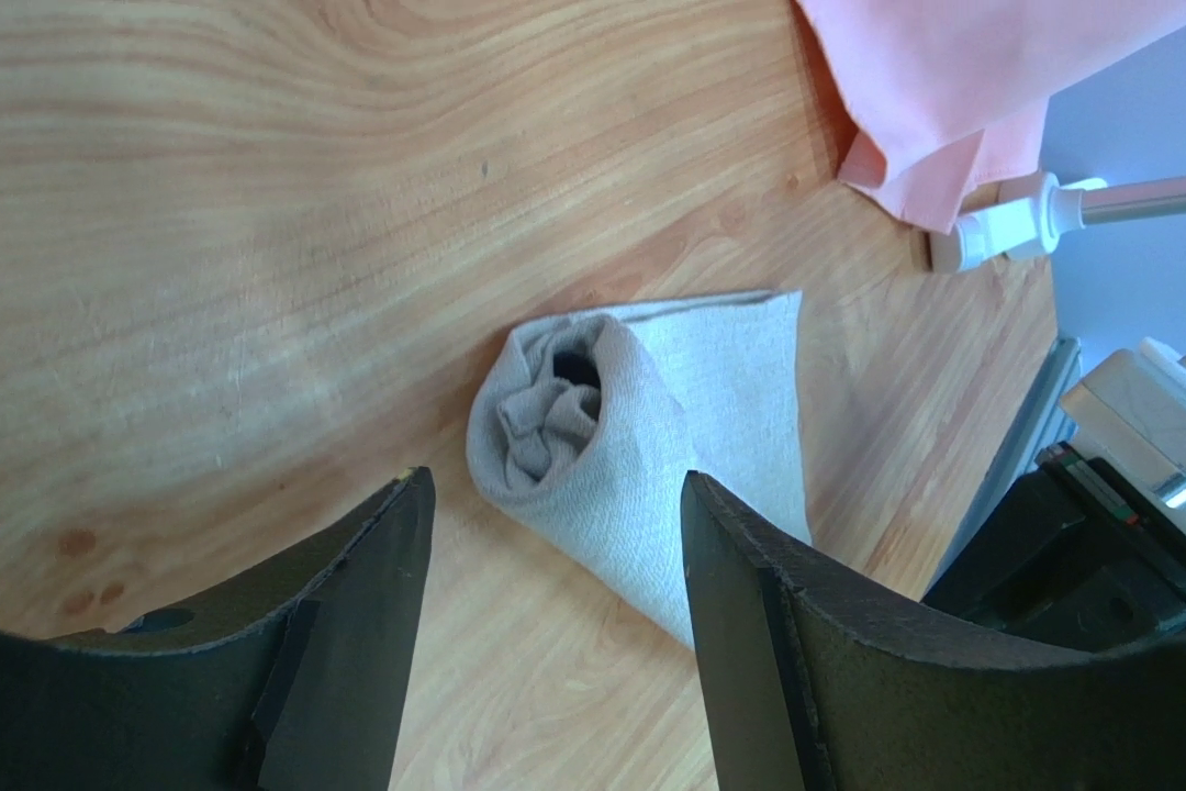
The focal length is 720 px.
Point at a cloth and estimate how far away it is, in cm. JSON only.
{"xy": [635, 393], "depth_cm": 18.8}
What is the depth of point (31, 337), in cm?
11.9
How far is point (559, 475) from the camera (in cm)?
17.6
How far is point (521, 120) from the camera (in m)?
0.193
